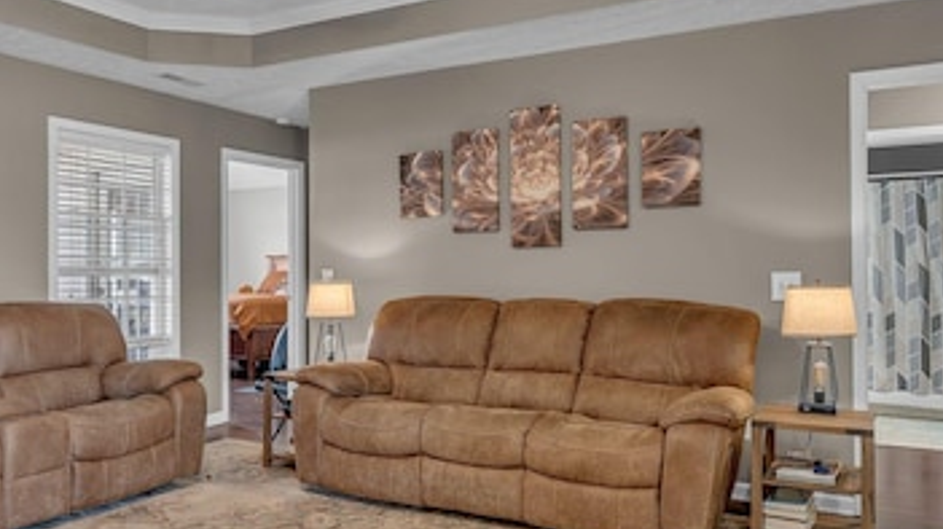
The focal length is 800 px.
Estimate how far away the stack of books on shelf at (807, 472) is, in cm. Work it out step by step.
Edges: (771, 467), (840, 476)
Actual size: about 29.9 cm
Size in pixels = sqrt((840 - 771)^2 + (476 - 467)^2) = 70 px
Distance = focal length * actual size / size in pixels = 800 * 29.9 / 70 = 341.7 cm
